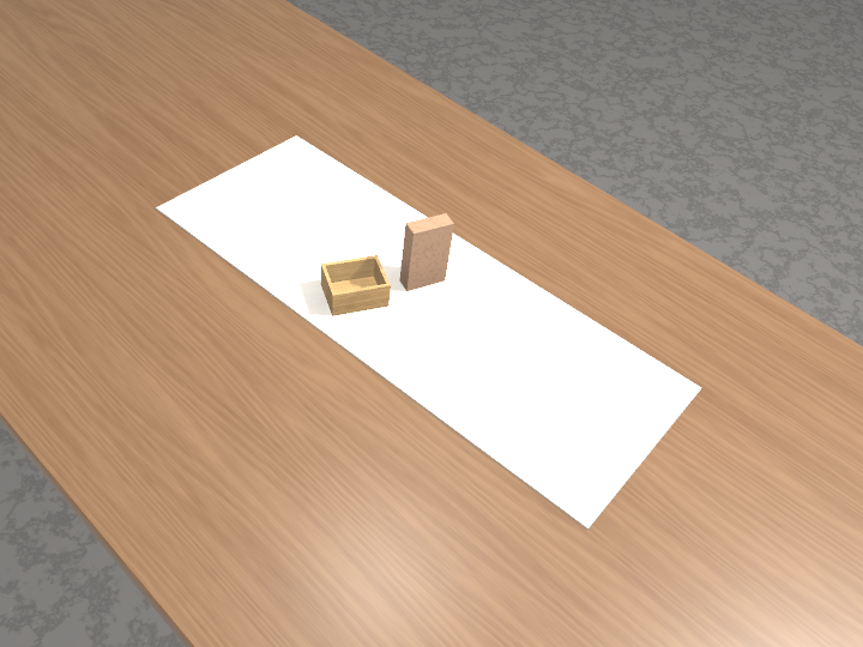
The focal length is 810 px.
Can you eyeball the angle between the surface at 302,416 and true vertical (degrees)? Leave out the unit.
90
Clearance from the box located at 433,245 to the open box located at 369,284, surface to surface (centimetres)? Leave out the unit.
3
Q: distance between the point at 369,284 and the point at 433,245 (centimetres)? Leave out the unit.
10
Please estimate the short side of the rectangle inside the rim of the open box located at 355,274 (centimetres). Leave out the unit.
5
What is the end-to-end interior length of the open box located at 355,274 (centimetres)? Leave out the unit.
6
